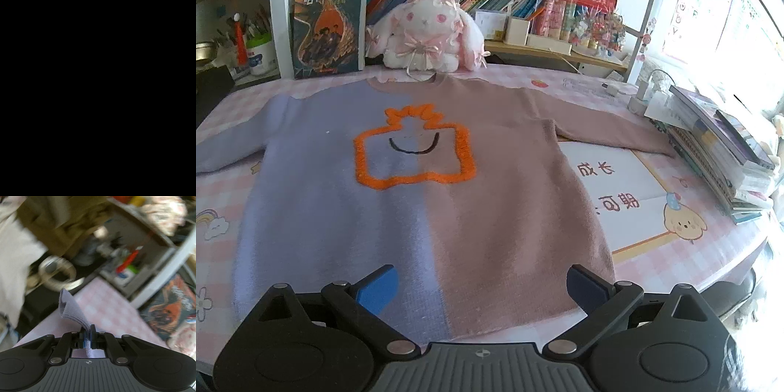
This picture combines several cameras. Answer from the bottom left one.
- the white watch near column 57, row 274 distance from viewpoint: 9 in
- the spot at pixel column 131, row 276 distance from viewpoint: 18 in
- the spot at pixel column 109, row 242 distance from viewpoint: 21 in
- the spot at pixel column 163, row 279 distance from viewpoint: 14 in
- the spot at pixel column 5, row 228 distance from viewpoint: 6 in
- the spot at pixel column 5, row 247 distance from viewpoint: 6 in
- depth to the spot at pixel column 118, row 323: 13 in
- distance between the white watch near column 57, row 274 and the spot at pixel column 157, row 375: 9 in
